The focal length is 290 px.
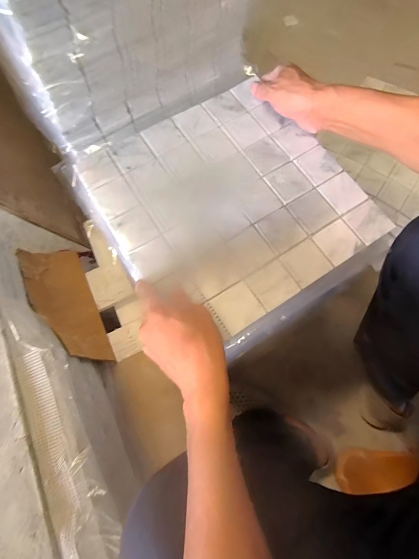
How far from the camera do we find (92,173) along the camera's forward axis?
1.239ft

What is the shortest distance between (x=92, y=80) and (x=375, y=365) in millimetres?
634

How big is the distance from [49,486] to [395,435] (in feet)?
2.032

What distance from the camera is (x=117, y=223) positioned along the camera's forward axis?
354mm

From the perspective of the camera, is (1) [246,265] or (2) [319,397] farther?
(2) [319,397]

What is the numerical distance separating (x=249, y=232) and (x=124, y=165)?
188 millimetres

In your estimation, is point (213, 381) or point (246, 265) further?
point (246, 265)

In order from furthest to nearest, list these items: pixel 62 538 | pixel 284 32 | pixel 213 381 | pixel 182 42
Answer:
pixel 284 32 → pixel 182 42 → pixel 62 538 → pixel 213 381

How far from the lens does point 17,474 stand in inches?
12.73

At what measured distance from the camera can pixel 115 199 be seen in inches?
14.44

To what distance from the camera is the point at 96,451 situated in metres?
0.361

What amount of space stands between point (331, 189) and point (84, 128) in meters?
0.342

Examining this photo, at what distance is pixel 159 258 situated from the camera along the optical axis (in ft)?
1.138

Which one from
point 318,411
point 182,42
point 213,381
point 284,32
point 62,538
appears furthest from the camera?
point 284,32

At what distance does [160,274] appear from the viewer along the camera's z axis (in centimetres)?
34.1

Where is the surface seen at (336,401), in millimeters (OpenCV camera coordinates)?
(271, 261, 620)

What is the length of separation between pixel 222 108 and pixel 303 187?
16.5 cm

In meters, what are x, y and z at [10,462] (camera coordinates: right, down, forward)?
(-0.225, 0.207, 0.328)

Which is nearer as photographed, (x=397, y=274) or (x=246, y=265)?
(x=246, y=265)

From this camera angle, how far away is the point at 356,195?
37.0cm

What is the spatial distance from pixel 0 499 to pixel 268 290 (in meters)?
0.372

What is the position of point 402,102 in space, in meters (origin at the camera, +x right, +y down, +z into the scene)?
(0.198, -0.181, 0.296)

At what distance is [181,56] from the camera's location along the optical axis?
0.394 meters
